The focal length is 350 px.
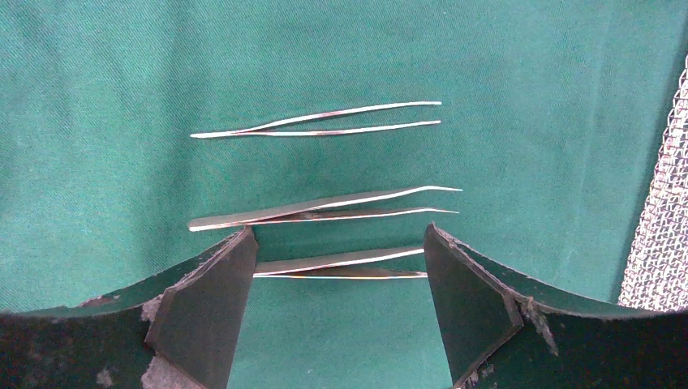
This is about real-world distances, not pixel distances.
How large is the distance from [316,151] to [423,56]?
0.198 ft

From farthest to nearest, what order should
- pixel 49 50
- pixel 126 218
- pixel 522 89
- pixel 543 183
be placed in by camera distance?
pixel 543 183 → pixel 522 89 → pixel 126 218 → pixel 49 50

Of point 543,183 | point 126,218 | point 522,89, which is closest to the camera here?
point 126,218

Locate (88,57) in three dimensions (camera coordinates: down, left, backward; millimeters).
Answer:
(-46, 84, -115)

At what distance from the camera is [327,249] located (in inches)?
6.46

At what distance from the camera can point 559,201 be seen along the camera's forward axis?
19.5cm

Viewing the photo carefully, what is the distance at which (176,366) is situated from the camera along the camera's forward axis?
0.079 meters

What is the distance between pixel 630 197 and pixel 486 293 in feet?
0.619

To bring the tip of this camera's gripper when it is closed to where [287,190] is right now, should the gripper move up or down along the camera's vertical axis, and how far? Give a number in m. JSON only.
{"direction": "up", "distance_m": 0.019}

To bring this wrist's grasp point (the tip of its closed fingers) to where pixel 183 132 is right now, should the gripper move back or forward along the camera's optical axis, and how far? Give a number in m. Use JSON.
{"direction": "back", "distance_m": 0.019}

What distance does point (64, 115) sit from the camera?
118 mm

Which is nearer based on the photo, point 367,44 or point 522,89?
point 367,44

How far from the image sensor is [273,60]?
131mm

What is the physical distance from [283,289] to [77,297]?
0.269 ft

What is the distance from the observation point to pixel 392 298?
18.4cm

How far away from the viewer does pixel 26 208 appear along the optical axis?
12.3 centimetres

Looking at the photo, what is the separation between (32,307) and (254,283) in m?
0.083

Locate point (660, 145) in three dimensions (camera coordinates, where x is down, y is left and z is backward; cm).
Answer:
(-2.9, -18.5, -20.3)

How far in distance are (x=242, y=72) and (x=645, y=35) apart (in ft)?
0.648

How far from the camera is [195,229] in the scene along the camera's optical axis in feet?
0.470

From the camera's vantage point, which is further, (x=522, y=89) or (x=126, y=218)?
(x=522, y=89)

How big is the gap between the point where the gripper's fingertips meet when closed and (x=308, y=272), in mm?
28

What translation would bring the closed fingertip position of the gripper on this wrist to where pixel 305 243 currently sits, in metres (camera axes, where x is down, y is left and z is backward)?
(0.005, 0.015, -0.010)

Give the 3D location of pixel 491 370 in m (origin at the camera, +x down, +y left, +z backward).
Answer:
(0.042, -0.036, -0.083)

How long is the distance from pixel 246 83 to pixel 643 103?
20.8cm

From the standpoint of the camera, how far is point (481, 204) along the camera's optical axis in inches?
7.12

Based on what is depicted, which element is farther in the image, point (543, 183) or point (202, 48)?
point (543, 183)
